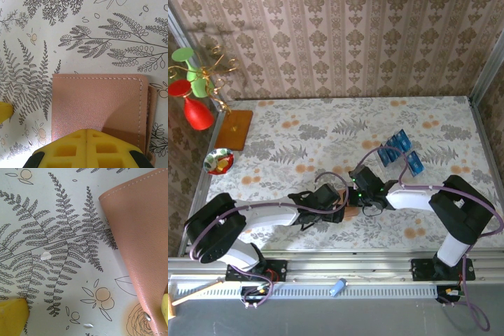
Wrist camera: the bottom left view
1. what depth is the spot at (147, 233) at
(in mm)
~86 millimetres
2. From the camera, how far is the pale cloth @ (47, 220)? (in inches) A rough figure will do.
~4 inches
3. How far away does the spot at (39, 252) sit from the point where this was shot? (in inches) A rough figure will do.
~4 inches
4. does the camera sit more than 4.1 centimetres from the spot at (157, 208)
yes
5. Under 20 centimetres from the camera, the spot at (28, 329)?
yes
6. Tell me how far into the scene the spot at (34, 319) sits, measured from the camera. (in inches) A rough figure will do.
~4 inches
